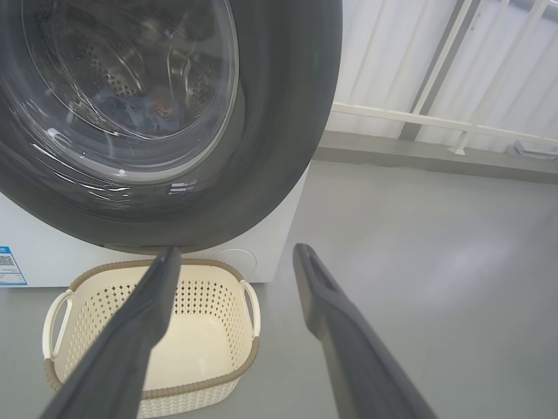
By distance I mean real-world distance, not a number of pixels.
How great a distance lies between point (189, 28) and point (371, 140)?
1.390 meters

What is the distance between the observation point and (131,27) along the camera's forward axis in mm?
332

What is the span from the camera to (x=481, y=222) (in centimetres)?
116.8

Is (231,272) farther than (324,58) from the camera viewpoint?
Yes

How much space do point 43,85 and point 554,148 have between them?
2550 mm

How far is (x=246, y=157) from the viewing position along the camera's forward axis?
31.6 centimetres

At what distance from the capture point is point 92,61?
0.354 m

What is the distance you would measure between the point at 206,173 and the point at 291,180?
10.4cm

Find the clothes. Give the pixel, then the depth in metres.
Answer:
[154,110], 0.399 metres

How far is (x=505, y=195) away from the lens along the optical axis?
144.1 centimetres

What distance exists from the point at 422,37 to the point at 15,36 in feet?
4.864

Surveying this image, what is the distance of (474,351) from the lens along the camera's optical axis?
2.116ft

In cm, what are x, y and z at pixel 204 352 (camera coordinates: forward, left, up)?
(50.3, 13.5, -26.0)

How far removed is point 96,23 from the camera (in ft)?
1.070

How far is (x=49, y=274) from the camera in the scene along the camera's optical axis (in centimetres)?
47.4

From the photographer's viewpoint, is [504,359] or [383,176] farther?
[383,176]

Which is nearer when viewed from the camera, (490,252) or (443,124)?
(490,252)

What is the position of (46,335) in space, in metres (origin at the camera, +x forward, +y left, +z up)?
(0.318, 0.290, -0.159)
